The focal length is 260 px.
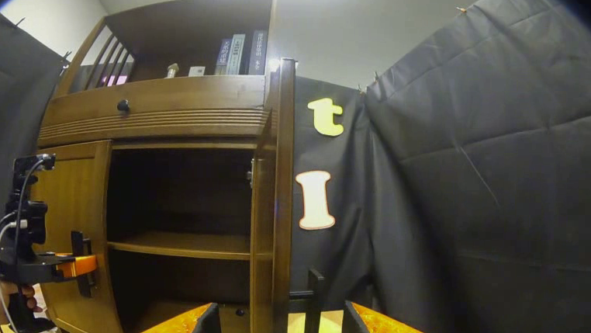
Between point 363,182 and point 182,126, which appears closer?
point 182,126

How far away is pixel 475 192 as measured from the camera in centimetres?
66.3

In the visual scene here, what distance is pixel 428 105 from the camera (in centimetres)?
90.4

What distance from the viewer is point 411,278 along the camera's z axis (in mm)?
827

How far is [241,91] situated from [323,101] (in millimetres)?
1028

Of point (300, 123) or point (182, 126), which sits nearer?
point (182, 126)

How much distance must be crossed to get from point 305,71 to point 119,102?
4.107 ft

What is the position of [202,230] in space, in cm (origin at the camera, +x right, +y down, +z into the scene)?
(-28.2, 21.6, 69.2)

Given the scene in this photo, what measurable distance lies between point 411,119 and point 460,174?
0.39 metres

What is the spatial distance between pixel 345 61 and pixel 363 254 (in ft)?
4.33

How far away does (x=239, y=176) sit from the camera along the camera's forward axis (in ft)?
2.47

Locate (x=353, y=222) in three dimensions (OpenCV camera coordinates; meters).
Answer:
(0.289, 0.306, 1.177)

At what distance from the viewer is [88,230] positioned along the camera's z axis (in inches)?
12.17

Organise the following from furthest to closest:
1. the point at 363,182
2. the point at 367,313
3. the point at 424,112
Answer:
the point at 363,182, the point at 424,112, the point at 367,313

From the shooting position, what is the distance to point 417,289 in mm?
779

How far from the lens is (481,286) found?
0.55 meters

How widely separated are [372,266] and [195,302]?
0.81 metres

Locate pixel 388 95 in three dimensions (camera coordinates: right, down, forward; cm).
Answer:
(48.8, -44.2, 121.6)

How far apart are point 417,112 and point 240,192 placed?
81.8 cm

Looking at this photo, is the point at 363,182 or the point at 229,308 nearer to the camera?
the point at 229,308

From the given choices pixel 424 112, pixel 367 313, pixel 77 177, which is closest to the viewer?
pixel 367 313

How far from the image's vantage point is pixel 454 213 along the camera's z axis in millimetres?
722

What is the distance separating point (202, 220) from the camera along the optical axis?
2.292 ft
